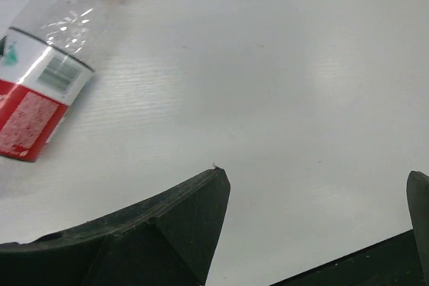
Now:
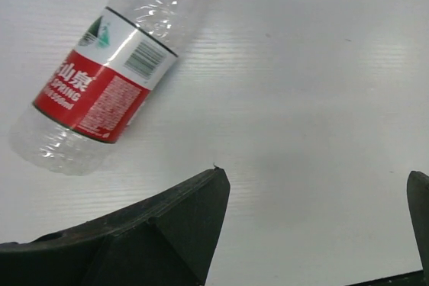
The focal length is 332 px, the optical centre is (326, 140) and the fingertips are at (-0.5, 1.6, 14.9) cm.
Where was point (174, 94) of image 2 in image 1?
[95, 111]
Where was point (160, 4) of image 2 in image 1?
[70, 21]
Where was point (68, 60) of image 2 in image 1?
out of view
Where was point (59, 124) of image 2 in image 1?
out of view
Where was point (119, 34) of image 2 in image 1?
[28, 52]
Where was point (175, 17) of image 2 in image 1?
[88, 33]
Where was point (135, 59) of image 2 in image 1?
[48, 75]
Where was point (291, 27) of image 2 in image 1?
[207, 39]
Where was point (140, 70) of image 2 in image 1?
[54, 85]
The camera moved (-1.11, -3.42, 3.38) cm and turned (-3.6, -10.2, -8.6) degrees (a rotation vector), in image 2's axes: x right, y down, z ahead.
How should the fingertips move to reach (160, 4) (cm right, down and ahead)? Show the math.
Match in image 1: (70, 21)
Lens distortion: small
Corrected for the turn = (70, 21) rotated by (3.6, 10.2, 8.6) degrees = (168, -19)
Disparity in y = -19 - 4 = -23 px
Pixels from centre = -19 - 140 = -159 px
Depth = (focal length * move down - pixels from centre * move ahead) / disparity = (332 * (-3.42) - (-159) * 3.38) / (-23) = (-1135.44 - (-537.42)) / (-23) = -598.02 / (-23) = 26.0 cm
Right of the camera = (x - centre x) * depth / focal length = (160 - 326) * 26.0 / 332 = -13.0 cm
Down from the camera = (y - centre y) * depth / focal length = (4 - 140) * 26.0 / 332 = -10.7 cm
From the fingertips = (right, down, depth) - fingertips = (-13.0, -10.7, 26.0) - (-0.5, 1.6, 14.9) = (-12.5, -12.3, 11.1) cm
Between the fingers? no
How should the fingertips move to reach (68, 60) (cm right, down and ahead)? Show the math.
Match in image 1: out of view, so can't triangulate
Depth by eye ~ 24.1 cm
Right of the camera ~ -19.0 cm
Down from the camera ~ -5.9 cm
From the fingertips = (right, down, depth) - fingertips = (-19.0, -5.9, 24.1) - (-0.5, 1.6, 14.9) = (-18.5, -7.5, 9.2) cm
Between the fingers? no
